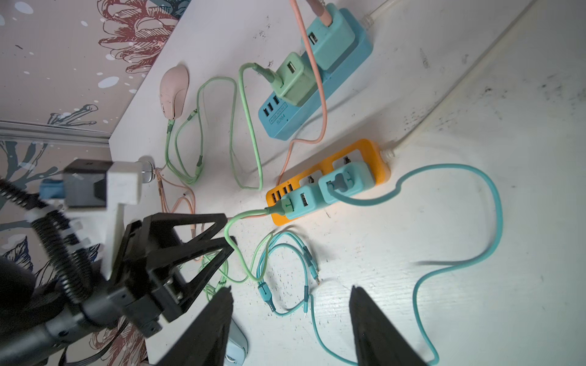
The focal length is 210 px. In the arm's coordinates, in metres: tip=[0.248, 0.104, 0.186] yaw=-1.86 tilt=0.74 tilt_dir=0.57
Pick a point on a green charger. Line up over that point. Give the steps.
Green charger: pixel (293, 78)
Where the gripper would land: (378, 226)
Error right in the picture ≈ -0.064 m
Error up in the picture ≈ 0.146 m
Picture right, in the arm's axes = (cos(yaw), sin(yaw)) = (cos(-1.86), sin(-1.86)) = (-0.285, -0.958)
Picture up, in the arm's axes = (-sin(yaw), cos(yaw)) = (0.958, -0.285)
Move = error right × picture right + error up × picture up = -0.064 × (-0.285, -0.958) + 0.146 × (0.958, -0.285) = (0.158, 0.020) m
Goal = tip + move = (0.248, 0.104) + (0.158, 0.020) = (0.406, 0.124) m
Distance to move = √(0.158² + 0.020²) = 0.159 m
Lined up already (within 0.02 m)? 0.159 ≥ 0.02, so no
